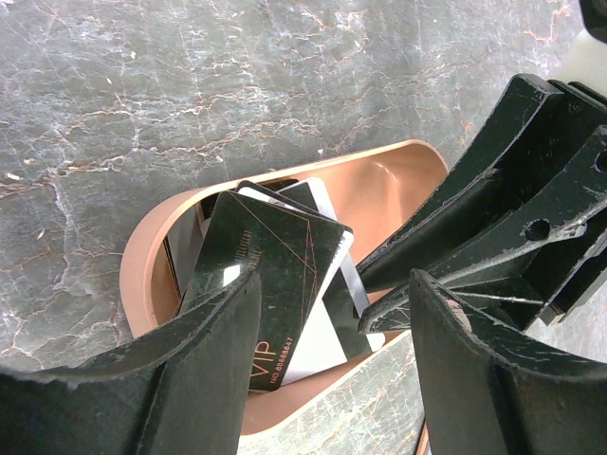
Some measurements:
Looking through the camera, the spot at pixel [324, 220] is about 158 mm away.
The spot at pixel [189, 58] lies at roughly 191 mm from the camera.
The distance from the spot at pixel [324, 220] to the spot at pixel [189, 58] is 101 mm.
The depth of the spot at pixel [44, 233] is 158 mm.
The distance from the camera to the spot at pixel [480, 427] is 70 mm.
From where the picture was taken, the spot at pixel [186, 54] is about 190 mm away.
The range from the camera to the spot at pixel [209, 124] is 197 mm.
